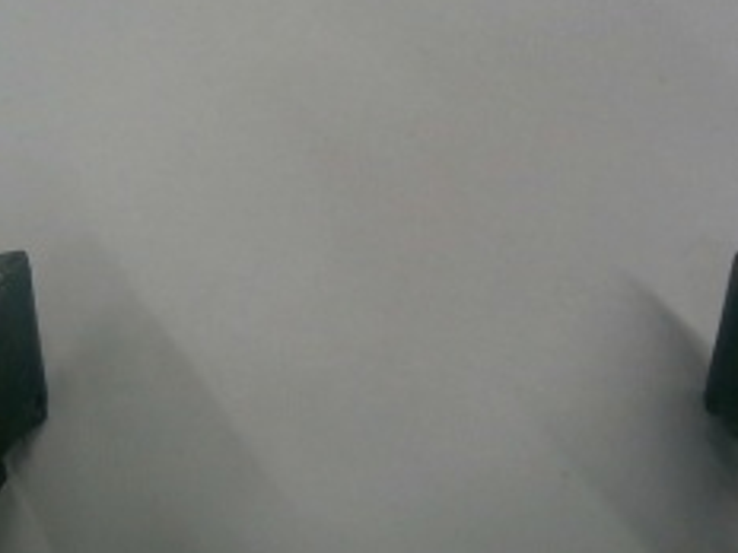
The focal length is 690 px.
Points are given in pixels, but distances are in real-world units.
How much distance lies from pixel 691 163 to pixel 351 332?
6.9 centimetres

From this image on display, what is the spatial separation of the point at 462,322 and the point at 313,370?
0.98 inches

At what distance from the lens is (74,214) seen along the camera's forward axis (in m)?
0.11

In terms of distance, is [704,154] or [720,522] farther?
[704,154]

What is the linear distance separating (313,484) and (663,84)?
9.6cm

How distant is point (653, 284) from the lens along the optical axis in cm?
11.8

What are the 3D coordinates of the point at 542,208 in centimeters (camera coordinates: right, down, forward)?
(2.9, -1.2, 12.1)

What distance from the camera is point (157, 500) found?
9.8 centimetres

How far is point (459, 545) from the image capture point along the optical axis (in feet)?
0.33

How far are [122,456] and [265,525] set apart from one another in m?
0.02

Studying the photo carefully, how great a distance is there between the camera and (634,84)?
0.432 feet

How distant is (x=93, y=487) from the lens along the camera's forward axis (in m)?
0.10

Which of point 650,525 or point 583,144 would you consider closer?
point 650,525

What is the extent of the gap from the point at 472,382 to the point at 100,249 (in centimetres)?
6.3

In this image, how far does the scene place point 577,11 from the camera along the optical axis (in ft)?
0.45

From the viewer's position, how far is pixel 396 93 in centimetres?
12.6

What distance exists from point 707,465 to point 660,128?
5.9 centimetres

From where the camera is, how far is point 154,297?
0.11 metres

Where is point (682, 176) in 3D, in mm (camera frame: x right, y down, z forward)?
(55, -18, 125)

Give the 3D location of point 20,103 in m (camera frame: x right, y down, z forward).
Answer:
(-0.063, -0.031, 0.119)

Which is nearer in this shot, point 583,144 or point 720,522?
point 720,522
